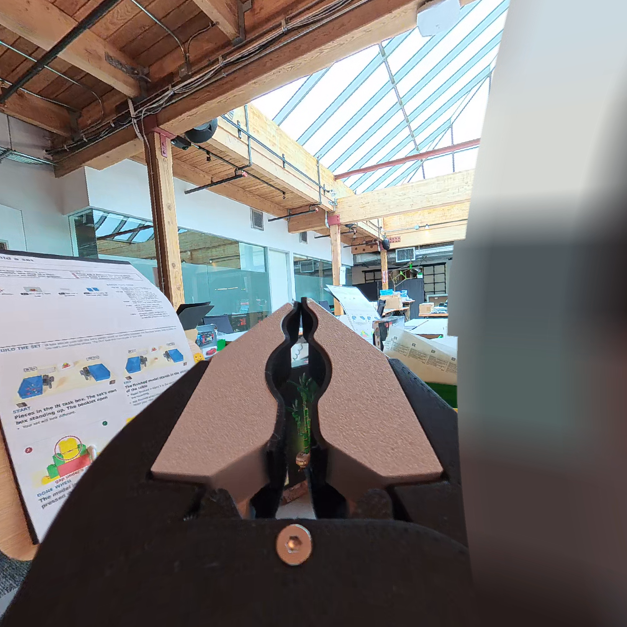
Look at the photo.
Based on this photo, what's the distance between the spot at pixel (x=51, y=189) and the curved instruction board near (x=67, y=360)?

492.6 cm

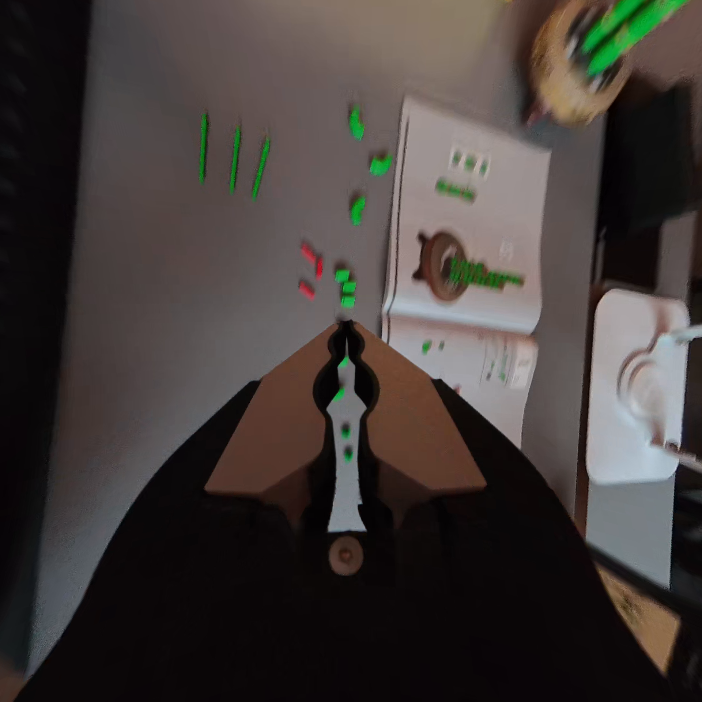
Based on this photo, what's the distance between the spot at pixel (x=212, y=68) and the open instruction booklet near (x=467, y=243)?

26.0 cm

